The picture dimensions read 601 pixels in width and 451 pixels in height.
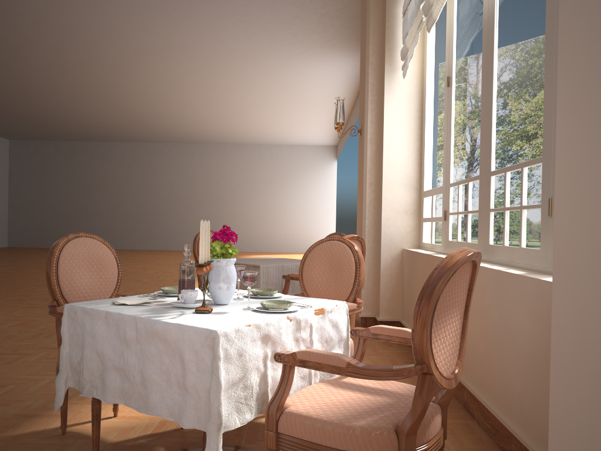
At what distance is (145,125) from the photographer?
52.9ft

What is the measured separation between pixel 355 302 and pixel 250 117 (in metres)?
12.5

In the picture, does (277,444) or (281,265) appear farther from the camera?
(281,265)

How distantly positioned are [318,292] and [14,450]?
5.12 feet

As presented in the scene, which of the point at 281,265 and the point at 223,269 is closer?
the point at 223,269

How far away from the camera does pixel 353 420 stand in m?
1.48

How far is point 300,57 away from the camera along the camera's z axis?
367 inches

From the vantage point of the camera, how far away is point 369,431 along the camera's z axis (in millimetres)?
1437

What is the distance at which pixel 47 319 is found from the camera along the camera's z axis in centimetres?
521

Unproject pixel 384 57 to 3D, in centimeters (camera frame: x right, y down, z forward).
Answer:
(77, -160, 478)

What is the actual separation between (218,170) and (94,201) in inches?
187

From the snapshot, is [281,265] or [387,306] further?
[387,306]

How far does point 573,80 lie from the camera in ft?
3.53

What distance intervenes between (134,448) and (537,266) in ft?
6.42

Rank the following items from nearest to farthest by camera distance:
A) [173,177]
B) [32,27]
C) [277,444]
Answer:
[277,444] → [32,27] → [173,177]

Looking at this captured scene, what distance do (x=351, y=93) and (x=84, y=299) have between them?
33.0 ft

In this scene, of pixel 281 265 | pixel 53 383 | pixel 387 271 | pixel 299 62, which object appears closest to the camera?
pixel 53 383

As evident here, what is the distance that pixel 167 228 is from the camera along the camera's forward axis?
19393 mm

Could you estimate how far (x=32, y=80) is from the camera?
1118 cm

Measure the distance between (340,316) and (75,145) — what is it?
19.6 metres

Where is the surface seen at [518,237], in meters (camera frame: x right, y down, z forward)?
(1.08, 0.03, 2.57)

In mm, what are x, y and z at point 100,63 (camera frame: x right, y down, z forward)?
(-3809, -3193, 9891)

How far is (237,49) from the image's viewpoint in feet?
29.3
